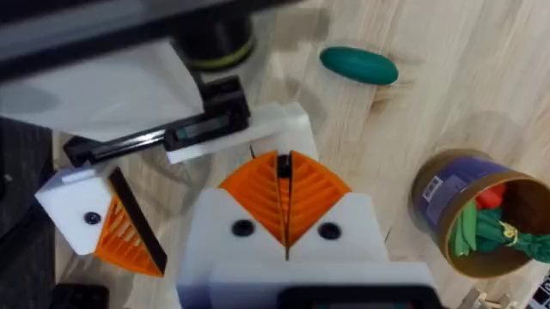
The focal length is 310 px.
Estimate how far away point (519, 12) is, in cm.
36.5
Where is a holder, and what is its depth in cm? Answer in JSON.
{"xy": [279, 124], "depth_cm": 18.3}
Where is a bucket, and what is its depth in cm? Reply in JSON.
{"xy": [438, 196], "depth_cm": 37.3}
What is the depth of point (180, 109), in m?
0.153
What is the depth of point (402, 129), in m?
0.402
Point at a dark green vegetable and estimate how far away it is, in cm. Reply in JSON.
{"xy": [358, 63], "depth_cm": 33.4}
